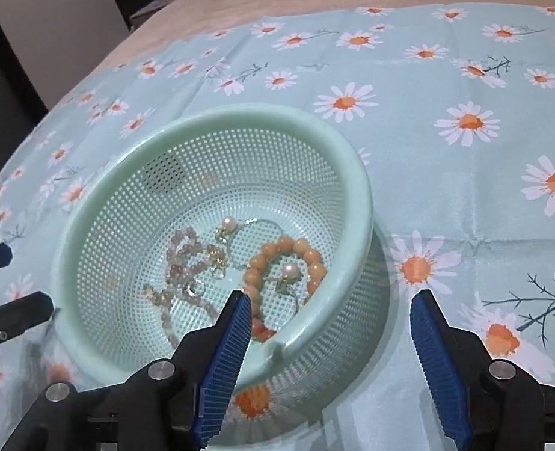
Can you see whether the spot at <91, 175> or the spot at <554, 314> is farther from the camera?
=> The spot at <91, 175>.
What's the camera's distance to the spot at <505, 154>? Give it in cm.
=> Around 24.9 centimeters.
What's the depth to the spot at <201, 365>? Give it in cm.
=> Around 8.3 centimeters.
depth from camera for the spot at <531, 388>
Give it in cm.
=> Around 5.9 centimeters.
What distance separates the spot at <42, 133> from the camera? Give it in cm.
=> Around 65.2 centimeters.
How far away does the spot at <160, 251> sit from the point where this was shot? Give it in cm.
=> Around 30.0 centimeters.
